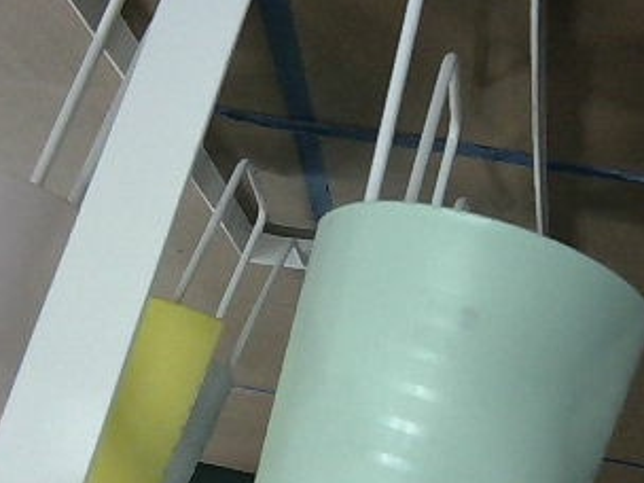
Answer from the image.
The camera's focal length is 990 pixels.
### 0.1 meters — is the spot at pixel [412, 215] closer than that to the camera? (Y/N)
N.

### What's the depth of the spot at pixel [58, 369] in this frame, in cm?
The camera is 17.8 centimeters from the spot at pixel [58, 369].

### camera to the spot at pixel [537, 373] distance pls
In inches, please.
Looks like 7.2 inches.

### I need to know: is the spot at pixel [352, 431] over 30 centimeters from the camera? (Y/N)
N.

